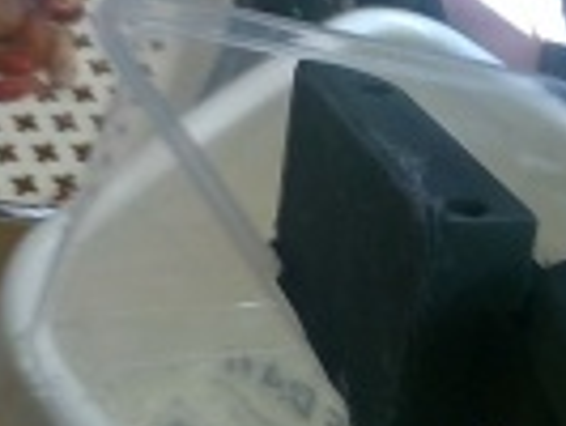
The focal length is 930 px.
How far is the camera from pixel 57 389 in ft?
0.543

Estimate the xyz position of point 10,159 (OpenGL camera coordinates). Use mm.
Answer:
(-74, 14, -246)

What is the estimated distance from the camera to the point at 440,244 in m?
0.080

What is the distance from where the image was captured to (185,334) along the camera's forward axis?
0.300 meters

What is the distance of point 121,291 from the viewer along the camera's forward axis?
0.742ft

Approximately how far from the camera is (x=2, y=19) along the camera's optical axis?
24.8 cm

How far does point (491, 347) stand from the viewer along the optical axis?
3.35 inches

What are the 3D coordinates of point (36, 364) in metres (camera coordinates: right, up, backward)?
(-0.045, -0.028, -0.166)

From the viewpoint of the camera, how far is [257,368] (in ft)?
1.098

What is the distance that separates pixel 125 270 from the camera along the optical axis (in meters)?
0.222
